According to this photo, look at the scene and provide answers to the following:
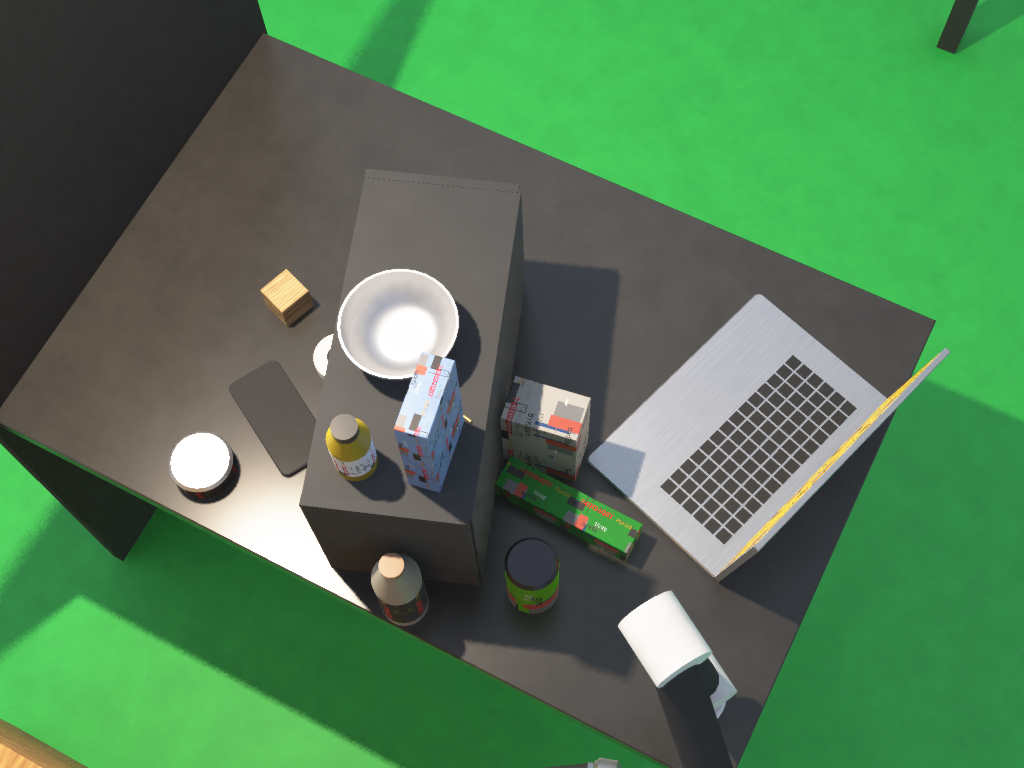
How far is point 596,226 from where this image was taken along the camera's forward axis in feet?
6.640

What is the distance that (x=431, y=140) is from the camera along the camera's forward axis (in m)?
2.087

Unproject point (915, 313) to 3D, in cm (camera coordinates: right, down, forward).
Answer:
(55.4, -9.7, 195.8)

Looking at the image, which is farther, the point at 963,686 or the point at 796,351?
the point at 963,686

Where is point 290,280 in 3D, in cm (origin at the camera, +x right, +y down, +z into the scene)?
(-30.3, -14.1, 194.9)

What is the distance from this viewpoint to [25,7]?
1625 millimetres

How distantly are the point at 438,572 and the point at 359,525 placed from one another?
18.3 cm

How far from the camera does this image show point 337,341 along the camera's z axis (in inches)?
66.11

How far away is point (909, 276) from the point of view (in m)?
2.727

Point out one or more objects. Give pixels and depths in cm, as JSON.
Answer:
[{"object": "box", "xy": [568, 508], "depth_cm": 181.9}, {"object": "can", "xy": [202, 465], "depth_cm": 186.0}]

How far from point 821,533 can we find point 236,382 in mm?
803

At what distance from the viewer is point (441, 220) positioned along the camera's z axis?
173.9 centimetres

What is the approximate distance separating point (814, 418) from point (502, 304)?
0.477 m

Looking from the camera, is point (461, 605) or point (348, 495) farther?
point (461, 605)

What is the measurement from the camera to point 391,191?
5.765 feet

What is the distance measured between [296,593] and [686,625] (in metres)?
1.386

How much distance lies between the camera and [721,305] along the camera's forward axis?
1.970 m

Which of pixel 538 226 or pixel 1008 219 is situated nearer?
pixel 538 226
